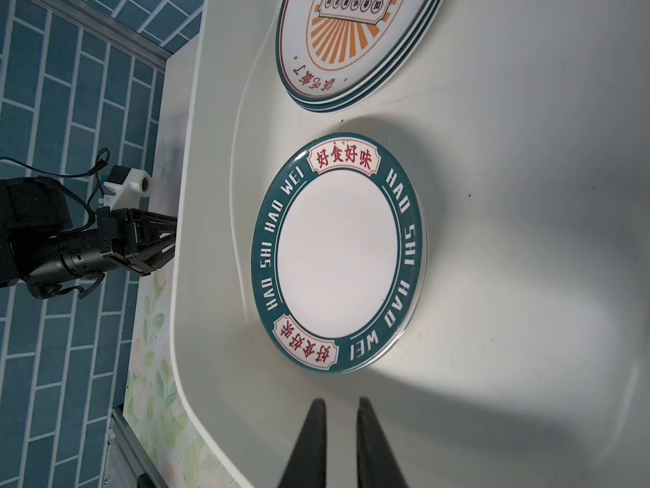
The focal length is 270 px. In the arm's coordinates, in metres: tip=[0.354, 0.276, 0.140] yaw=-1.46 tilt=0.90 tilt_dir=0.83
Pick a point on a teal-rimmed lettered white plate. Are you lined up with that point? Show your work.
Teal-rimmed lettered white plate: pixel (339, 245)
Spot straight below the gripper: (444, 358)
Offset right in the picture ≈ -0.076 m
Offset up in the picture ≈ 0.080 m
Picture right, in the arm's axes = (cos(yaw), sin(yaw)) = (cos(-1.46), sin(-1.46)) = (0.111, -0.994)
Picture up, in the arm's axes = (-sin(yaw), cos(yaw)) = (0.994, 0.111)
Move = offset right · picture right + offset up · picture up = -0.076 · (0.111, -0.994) + 0.080 · (0.994, 0.111) = (0.071, 0.084) m
Goal = tip + move = (0.354, 0.276) + (0.071, 0.084) = (0.425, 0.360) m
Length of the move = √(0.071² + 0.084²) = 0.110 m
Lined up (within 0.02 m)? 0.110 ≥ 0.02, so no
